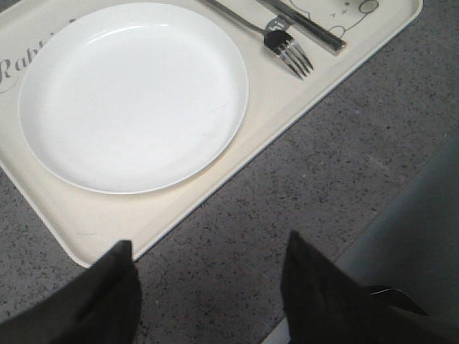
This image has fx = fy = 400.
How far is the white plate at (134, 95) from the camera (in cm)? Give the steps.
True span: about 18.3 cm
Edges: (19, 98), (247, 98)
Span in the image = 247 - 19 = 228 px
Distance from the camera = focal length * true span / span in the image = 400 * 18.3 / 228 = 32.1 cm
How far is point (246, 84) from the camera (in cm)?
32.3
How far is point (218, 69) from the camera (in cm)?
34.2
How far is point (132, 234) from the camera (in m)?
0.291
